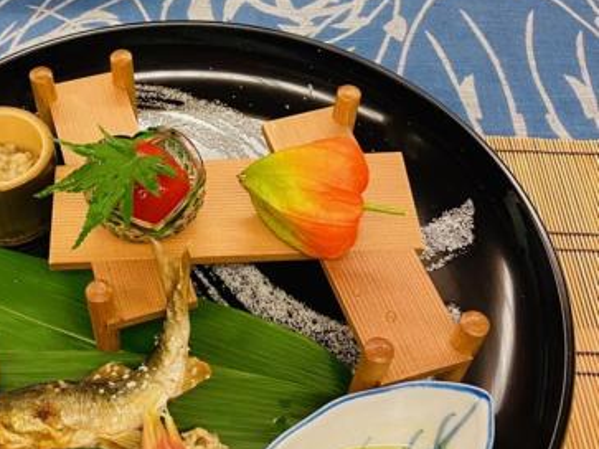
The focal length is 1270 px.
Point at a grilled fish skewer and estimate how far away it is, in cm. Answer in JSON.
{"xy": [78, 403], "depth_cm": 45.2}
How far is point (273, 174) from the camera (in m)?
0.479
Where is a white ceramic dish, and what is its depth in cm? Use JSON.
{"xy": [345, 434], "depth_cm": 45.2}
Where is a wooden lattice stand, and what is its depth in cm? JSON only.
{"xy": [241, 236], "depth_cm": 48.8}
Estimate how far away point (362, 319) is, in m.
0.474
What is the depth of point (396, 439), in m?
0.455
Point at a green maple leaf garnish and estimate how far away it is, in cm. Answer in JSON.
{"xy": [109, 177], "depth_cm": 45.9}
